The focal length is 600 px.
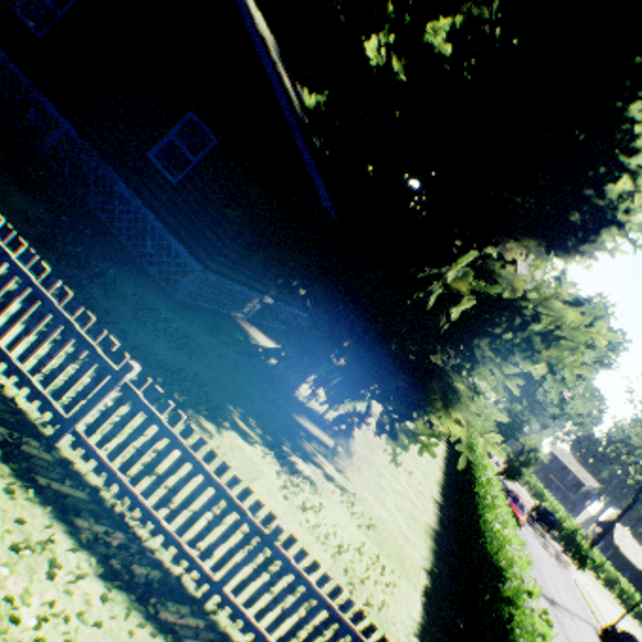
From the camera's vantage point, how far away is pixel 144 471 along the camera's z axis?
7.30 meters

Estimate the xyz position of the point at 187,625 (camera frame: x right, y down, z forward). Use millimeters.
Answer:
(-1385, 3271, 6444)

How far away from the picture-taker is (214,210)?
1635 cm

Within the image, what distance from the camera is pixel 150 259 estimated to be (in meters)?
16.7

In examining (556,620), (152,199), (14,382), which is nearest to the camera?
(14,382)

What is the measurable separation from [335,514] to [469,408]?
5555 mm

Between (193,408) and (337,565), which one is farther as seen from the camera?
(193,408)

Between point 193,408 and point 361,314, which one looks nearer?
point 193,408

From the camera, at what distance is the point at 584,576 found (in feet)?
168

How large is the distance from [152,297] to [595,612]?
35647mm

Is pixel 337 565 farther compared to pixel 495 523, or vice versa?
pixel 495 523

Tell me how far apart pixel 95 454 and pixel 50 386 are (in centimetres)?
95

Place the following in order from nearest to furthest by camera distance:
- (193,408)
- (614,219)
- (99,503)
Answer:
(99,503), (193,408), (614,219)

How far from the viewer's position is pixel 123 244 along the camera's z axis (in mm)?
16799

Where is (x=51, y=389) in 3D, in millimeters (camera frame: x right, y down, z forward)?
(-3277, 939, 8301)

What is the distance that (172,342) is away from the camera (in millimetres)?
13572

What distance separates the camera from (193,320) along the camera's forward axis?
640 inches

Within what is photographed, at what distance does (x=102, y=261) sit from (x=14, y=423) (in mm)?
7578

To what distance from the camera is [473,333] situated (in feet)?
49.4

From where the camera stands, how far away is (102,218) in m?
17.0

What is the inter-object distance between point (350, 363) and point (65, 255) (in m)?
5.94

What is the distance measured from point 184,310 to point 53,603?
11.2 meters

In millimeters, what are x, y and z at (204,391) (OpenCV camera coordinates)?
(-2210, 1494, 12628)
